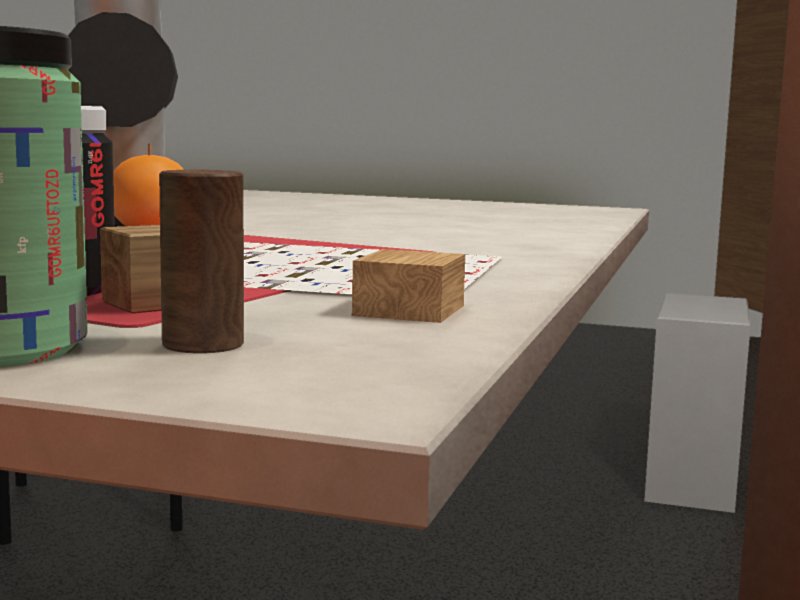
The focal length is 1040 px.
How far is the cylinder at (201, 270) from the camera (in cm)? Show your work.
Real size ≈ 8.0 cm
Edges: (201, 170), (201, 352)
Size in pixels = 352 - 170 = 182 px
Distance = focal length * real size / size in pixels = 1040 * 8.0 / 182 = 45.7 cm
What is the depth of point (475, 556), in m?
2.332
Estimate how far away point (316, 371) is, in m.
0.432
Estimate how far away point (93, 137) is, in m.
0.574
